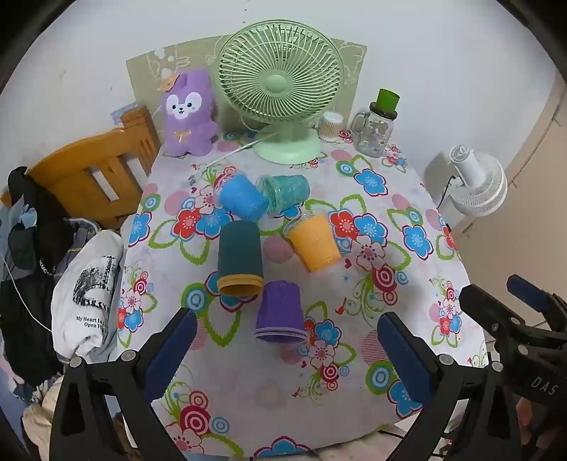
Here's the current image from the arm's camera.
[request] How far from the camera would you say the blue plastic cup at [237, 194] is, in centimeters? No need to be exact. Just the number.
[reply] 35
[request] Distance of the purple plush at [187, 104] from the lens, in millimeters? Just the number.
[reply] 378
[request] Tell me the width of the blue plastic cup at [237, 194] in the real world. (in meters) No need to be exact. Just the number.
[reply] 0.06
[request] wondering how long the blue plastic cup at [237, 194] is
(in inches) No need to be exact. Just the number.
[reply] 4
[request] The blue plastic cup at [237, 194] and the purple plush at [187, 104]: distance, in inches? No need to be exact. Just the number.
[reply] 11
